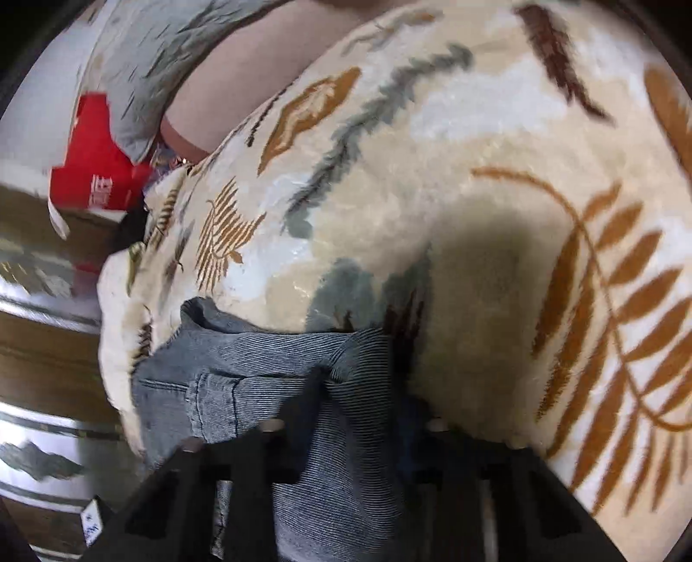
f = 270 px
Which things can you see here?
Folded grey garment, leaf-patterned fabric, red item, gripper jaws
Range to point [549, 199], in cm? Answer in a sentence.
Along the camera's viewing axis, point [549, 199] is 6.3 centimetres out.
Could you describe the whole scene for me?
A dark grey garment lies on a cream fabric printed with brown and grey leaves, with the black jaws of a gripper in front of it. Further back there are grey and pinkish soft-looking items and something bright red. Striped, patterned material in brown and white runs down the left side.
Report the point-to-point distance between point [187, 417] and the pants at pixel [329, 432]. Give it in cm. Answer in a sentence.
The distance of point [187, 417] from the pants at pixel [329, 432] is about 17.7 centimetres.
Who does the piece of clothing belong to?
Can't tell from the photo
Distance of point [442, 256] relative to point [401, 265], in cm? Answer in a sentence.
Between point [401, 265] and point [442, 256], the distance is 2.3 centimetres.
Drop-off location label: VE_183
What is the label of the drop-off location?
VE_183
